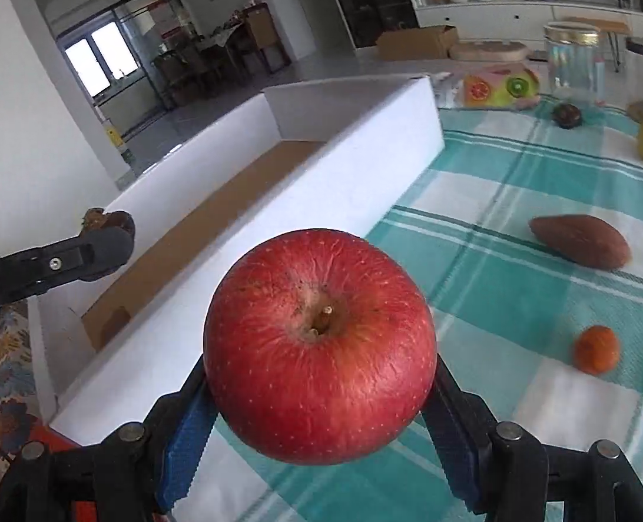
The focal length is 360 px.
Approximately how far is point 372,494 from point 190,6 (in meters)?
5.935

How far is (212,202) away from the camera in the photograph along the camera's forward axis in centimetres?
51.1

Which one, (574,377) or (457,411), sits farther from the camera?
(574,377)

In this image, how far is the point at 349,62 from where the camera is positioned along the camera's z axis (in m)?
3.053

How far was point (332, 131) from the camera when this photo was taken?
50.5 centimetres

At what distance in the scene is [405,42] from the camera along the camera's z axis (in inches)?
94.61

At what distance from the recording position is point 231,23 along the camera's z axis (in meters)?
3.623

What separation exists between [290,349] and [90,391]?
0.192m

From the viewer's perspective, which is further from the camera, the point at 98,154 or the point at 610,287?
the point at 98,154

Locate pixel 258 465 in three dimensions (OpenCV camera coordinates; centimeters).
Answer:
(-4.3, 13.9, 21.7)

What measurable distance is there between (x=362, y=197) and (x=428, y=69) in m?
2.398

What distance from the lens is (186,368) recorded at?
24.5 centimetres

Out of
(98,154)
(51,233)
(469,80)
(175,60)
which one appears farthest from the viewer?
(175,60)

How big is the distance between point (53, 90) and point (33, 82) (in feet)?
0.420

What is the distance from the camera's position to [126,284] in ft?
1.414

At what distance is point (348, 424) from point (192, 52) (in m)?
4.792

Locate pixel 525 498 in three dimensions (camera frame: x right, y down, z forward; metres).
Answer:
(0.038, 0.043, 0.048)

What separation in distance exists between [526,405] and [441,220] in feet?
0.634

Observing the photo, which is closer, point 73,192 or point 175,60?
point 73,192

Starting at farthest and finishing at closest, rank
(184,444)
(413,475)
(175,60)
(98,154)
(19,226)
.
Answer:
1. (175,60)
2. (98,154)
3. (19,226)
4. (413,475)
5. (184,444)

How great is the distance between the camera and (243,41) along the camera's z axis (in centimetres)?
365.7

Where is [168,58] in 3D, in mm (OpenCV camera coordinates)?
(-2155, -2871, 4220)

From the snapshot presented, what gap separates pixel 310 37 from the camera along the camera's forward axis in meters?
3.905
